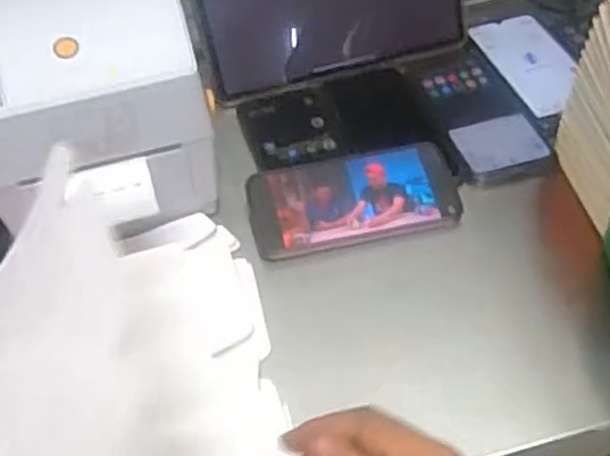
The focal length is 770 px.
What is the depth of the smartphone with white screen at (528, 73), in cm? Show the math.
Edges: (482, 24), (559, 115)
Actual size across the line of sight ≈ 11.2 cm
Size in pixels = √((559 − 482)² + (115 − 24)²) = 119 px
Distance from the camera = focal length × actual size / size in pixels = 770 × 11.2 / 119 = 72.5 cm
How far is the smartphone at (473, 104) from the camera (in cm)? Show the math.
Edges: (466, 43), (530, 176)
Actual size across the line of sight ≈ 13.2 cm
Size in pixels = √((530 − 466)² + (176 − 43)²) = 148 px
Distance from the camera = focal length × actual size / size in pixels = 770 × 13.2 / 148 = 68.7 cm
